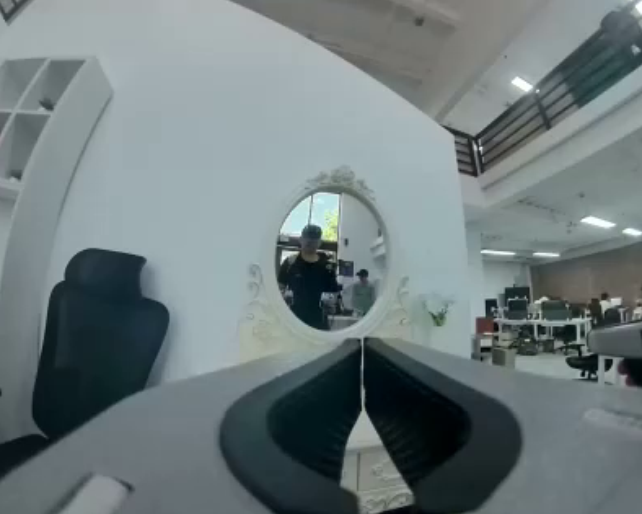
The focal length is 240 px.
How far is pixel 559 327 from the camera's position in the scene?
4.076 m

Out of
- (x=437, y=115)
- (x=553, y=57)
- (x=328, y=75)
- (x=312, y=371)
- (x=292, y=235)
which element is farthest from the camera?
(x=437, y=115)

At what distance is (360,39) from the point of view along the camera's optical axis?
350.8cm

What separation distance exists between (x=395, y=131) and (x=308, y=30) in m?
4.226

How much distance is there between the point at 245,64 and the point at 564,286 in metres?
7.205

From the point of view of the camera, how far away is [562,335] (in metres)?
3.930

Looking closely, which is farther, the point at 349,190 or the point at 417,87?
the point at 417,87

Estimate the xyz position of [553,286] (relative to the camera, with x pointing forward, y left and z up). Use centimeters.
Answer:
(444.3, -556.3, -94.5)

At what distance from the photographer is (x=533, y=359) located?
377.4 centimetres

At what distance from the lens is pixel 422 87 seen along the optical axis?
4.255 metres

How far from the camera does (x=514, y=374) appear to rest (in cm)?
6.3

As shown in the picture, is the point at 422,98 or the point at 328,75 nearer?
the point at 328,75

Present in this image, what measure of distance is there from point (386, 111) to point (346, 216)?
65.8cm

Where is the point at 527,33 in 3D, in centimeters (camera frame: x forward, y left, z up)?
(210.5, -324.9, 360.8)

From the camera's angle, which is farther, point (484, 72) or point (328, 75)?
point (484, 72)

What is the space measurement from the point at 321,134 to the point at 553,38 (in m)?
4.824

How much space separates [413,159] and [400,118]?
0.270m

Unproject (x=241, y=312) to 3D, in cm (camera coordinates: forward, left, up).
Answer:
(89.2, 28.4, -20.0)

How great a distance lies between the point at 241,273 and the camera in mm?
906

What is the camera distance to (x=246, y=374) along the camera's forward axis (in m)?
0.085

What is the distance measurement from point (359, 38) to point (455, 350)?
5144 mm

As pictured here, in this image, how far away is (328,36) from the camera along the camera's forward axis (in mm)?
3530

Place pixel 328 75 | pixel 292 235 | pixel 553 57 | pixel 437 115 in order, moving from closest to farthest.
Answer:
pixel 292 235
pixel 328 75
pixel 553 57
pixel 437 115
